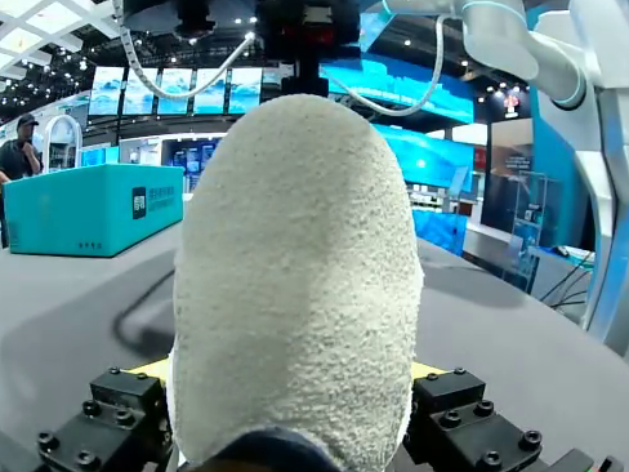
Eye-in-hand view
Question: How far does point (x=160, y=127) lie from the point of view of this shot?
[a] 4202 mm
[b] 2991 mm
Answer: a

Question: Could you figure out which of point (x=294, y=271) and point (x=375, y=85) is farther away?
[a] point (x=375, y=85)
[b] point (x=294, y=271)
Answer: a

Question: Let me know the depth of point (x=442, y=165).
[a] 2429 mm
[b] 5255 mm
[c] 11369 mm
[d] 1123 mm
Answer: a

